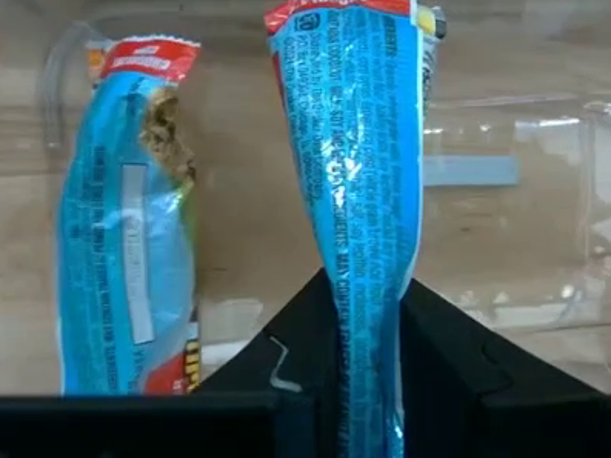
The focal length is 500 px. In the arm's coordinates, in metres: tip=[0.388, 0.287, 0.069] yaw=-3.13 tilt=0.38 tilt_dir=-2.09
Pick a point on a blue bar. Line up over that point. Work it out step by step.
Blue bar: at (368, 329)
Going straight down, the gripper lands at: (318, 258)
Error right in the picture ≈ -0.006 m (measured parallel to the ground, though from here the point appears right of the landing spot)
Error up in the picture ≈ -0.003 m
Picture right, in the arm's axes = (cos(yaw), sin(yaw)) = (cos(-3.13), sin(-3.13)) = (-1.000, -0.012)
Picture up, in the arm's axes = (-sin(yaw), cos(yaw)) = (0.012, -1.000)
Move = error right × picture right + error up × picture up = -0.006 × (-1.000, -0.012) + (-0.003) × (0.012, -1.000) = (0.006, 0.003) m
Target = tip + move = (0.388, 0.287) + (0.006, 0.003) = (0.394, 0.290) m
Length of the move = √(0.006² + 0.003²) = 0.007 m
Lined up to begin with (within 0.02 m)? 0.007 < 0.02, so yes
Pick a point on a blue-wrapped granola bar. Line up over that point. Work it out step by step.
Blue-wrapped granola bar: at (357, 137)
Going straight down, the gripper lands at: (318, 258)
Error right in the picture ≈ -0.007 m (measured parallel to the ground, though from here the point appears right of the landing spot)
Error up in the picture ≈ 0.031 m
Picture right, in the arm's axes = (cos(yaw), sin(yaw)) = (cos(-3.13), sin(-3.13)) = (-1.000, -0.012)
Picture up, in the arm's axes = (-sin(yaw), cos(yaw)) = (0.012, -1.000)
Move = error right × picture right + error up × picture up = -0.007 × (-1.000, -0.012) + 0.031 × (0.012, -1.000) = (0.007, -0.031) m
Target = tip + move = (0.388, 0.287) + (0.007, -0.031) = (0.395, 0.256) m
Length of the move = √(0.007² + (-0.031)²) = 0.032 m
Lined up to begin with (within 0.02 m)? 0.032 ≥ 0.02, so no
